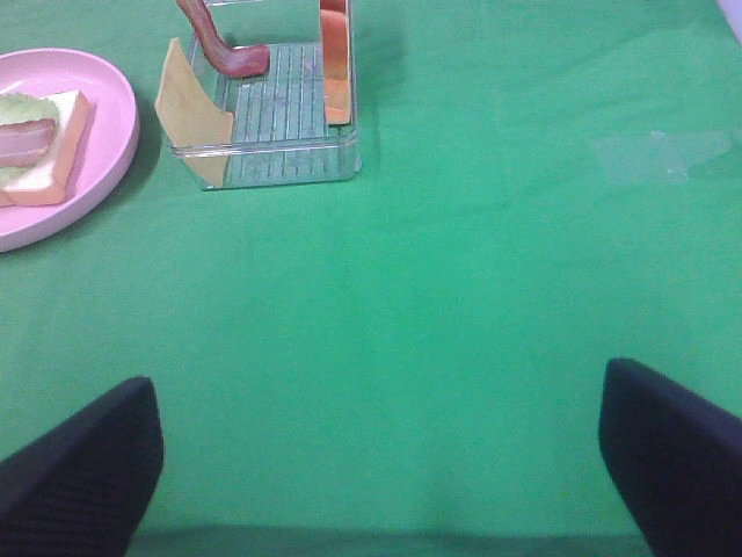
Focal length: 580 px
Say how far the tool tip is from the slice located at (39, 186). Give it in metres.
0.390
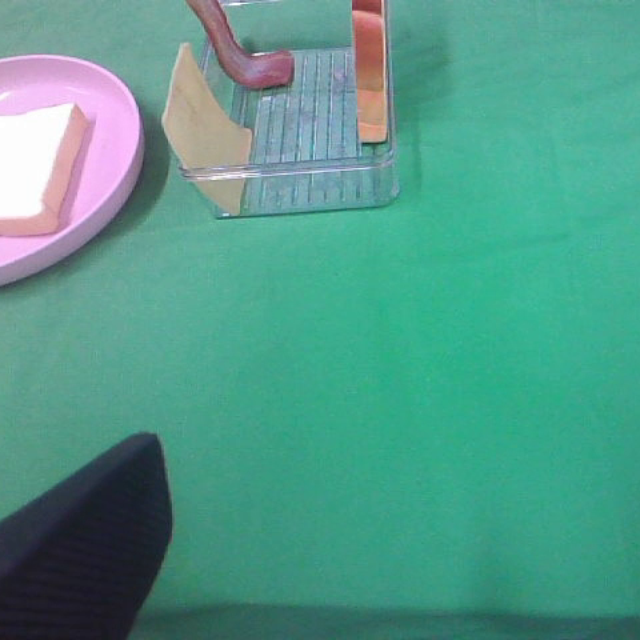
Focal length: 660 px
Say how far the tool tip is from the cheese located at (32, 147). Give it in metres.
0.434
